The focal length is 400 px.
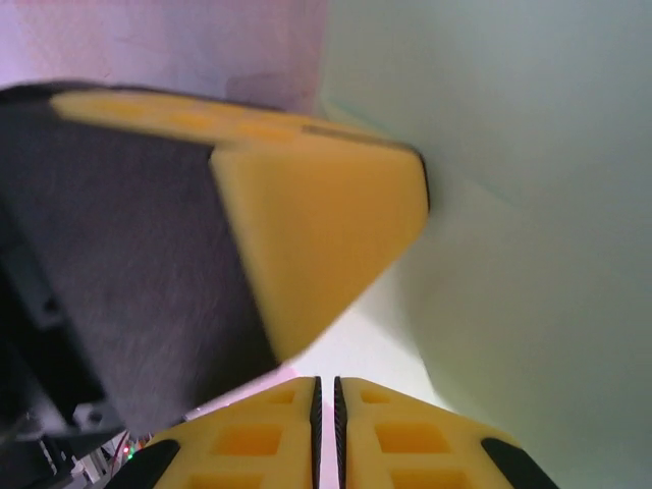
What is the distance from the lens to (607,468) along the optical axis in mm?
75

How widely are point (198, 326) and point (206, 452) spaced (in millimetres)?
19

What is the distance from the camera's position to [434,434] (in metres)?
0.066

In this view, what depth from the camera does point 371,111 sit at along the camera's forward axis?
83mm

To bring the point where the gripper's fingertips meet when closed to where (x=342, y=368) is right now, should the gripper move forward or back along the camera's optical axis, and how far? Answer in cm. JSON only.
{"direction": "forward", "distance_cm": 3.2}

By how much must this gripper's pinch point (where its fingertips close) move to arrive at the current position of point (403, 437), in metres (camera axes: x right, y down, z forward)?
(0.013, -0.002, -0.024)

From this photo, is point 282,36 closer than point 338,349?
Yes

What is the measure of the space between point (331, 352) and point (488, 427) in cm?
6.6

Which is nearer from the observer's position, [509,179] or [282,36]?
[509,179]

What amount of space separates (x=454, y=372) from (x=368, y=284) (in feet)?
0.135

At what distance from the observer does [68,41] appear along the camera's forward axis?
183mm

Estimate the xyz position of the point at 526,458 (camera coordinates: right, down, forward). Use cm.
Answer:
(2.9, 3.0, 5.7)

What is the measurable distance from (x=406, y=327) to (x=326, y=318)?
1.63 inches

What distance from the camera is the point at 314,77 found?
90 millimetres

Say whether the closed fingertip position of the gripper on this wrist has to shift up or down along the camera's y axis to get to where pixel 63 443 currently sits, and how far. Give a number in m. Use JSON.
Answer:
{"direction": "down", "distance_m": 0.122}

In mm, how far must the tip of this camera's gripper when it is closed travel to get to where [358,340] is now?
25

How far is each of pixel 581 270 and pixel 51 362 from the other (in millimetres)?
97

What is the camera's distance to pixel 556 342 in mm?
73

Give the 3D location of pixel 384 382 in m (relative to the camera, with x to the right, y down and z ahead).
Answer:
(0.018, 0.039, 0.113)

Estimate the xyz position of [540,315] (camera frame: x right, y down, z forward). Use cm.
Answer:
(4.0, 1.3, 7.3)

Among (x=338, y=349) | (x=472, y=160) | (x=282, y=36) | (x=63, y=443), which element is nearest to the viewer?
(x=472, y=160)

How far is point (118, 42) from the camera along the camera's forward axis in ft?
0.490

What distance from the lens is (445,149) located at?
7.4 centimetres

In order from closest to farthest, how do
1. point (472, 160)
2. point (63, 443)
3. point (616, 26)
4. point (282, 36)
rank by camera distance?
point (616, 26) → point (472, 160) → point (282, 36) → point (63, 443)

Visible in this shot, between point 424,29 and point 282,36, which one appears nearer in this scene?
point 424,29

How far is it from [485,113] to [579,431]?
0.207 ft

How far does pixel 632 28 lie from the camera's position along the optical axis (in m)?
0.051
